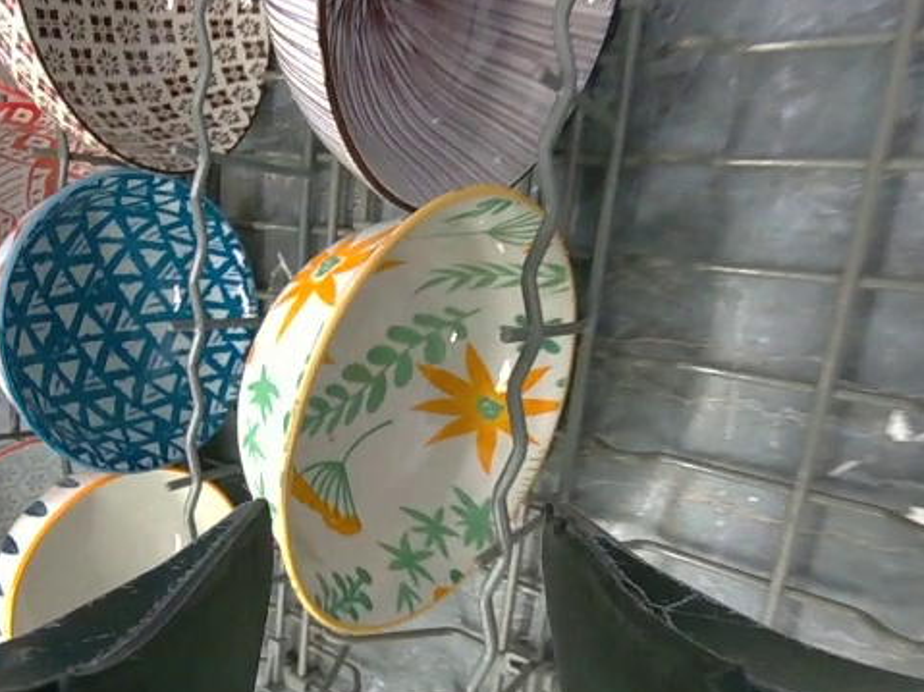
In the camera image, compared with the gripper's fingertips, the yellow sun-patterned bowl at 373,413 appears higher.
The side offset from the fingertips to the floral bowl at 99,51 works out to 12.1 centimetres left.
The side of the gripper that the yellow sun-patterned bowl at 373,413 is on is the left.
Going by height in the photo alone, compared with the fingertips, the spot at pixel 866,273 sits higher.
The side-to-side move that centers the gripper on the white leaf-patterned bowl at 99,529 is 13.1 centimetres left.
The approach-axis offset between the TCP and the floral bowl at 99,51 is 22.3 centimetres.
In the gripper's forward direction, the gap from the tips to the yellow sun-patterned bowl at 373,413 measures 7.8 centimetres.
